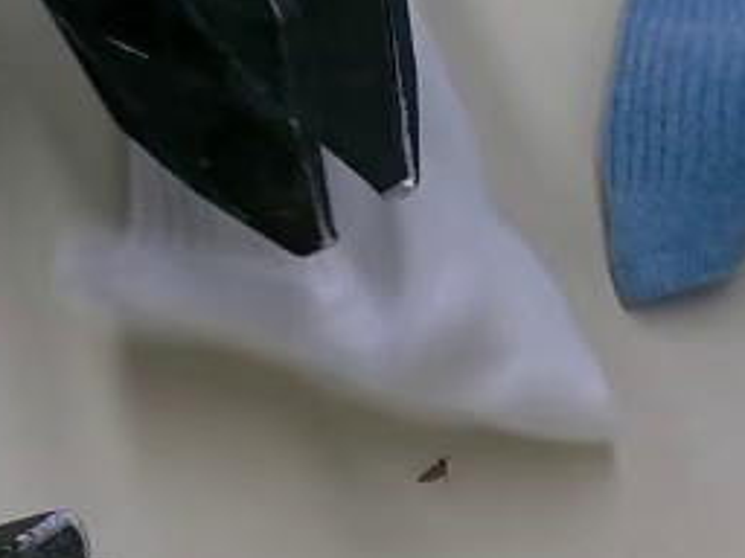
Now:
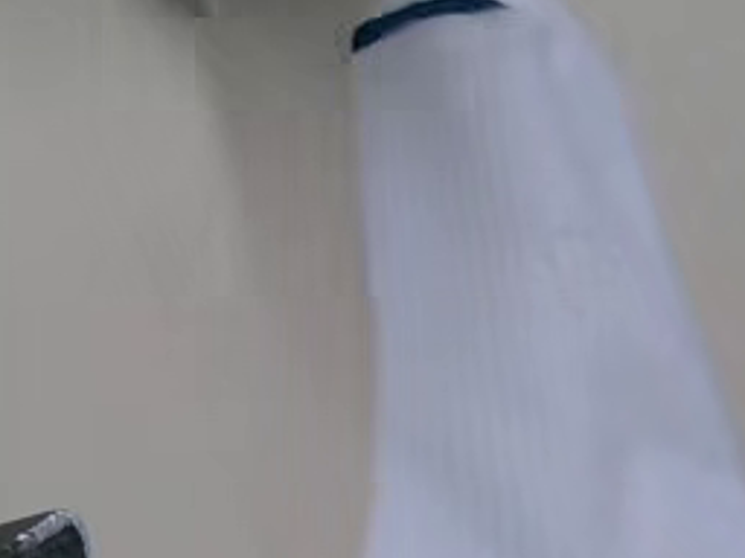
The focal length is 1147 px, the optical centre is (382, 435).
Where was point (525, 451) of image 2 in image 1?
hidden
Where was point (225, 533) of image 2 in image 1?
out of view
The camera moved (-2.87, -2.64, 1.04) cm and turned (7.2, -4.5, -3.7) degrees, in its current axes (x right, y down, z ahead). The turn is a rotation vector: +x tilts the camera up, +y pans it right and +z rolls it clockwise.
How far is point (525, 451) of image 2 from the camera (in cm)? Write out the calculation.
In image 1: hidden, so can't triangulate
Depth ~ 21.4 cm
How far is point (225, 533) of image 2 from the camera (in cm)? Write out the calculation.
In image 1: out of view, so can't triangulate
Depth ~ 19.6 cm
